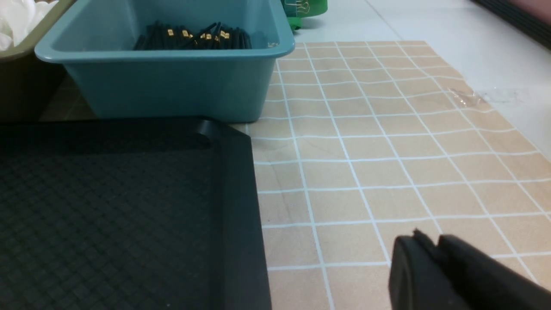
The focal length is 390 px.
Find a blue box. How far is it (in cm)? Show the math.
Position in the image: (172, 81)
Opposite edges: (44, 61), (274, 61)
Apparent size = 274 - 44 = 230 px
Physical size ≈ 19.9 cm
Distance = focal length · physical size / apparent size = 390 · 19.9 / 230 = 33.7 cm
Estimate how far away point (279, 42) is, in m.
0.376
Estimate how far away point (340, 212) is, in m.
0.332
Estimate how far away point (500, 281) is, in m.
0.086
